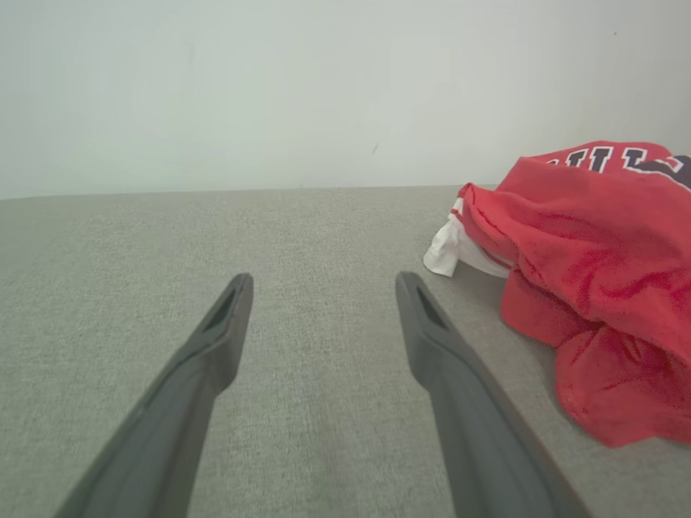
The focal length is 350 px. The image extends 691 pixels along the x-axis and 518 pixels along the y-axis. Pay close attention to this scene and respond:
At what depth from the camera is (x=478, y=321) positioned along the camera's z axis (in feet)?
0.836

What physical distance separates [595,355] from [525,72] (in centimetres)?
54.6

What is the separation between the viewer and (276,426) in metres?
0.177

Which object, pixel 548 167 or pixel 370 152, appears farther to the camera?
pixel 370 152

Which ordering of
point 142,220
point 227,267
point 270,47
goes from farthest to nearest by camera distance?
point 270,47
point 142,220
point 227,267

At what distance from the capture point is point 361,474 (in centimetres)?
16.6

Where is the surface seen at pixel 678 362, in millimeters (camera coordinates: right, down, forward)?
(156, 49, 165)

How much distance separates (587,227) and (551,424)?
11.5 cm

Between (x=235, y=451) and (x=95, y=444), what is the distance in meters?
0.069

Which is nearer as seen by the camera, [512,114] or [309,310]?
[309,310]

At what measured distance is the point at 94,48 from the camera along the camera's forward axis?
42.8 centimetres

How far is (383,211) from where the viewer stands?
0.385 meters

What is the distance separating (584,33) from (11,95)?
850mm

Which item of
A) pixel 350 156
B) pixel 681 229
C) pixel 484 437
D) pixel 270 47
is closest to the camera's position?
pixel 484 437

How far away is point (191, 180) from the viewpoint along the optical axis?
21.74 inches

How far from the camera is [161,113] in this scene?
19.29 inches

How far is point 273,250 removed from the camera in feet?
0.977

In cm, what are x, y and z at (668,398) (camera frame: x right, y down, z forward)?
(15.9, 6.9, 17.3)

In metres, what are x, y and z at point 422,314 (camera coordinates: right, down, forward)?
(0.020, 0.014, 0.092)

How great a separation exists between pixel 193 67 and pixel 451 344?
1.754ft

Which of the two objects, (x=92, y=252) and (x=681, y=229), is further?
(x=92, y=252)

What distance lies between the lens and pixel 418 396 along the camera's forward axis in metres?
0.203

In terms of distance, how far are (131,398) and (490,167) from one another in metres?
0.676
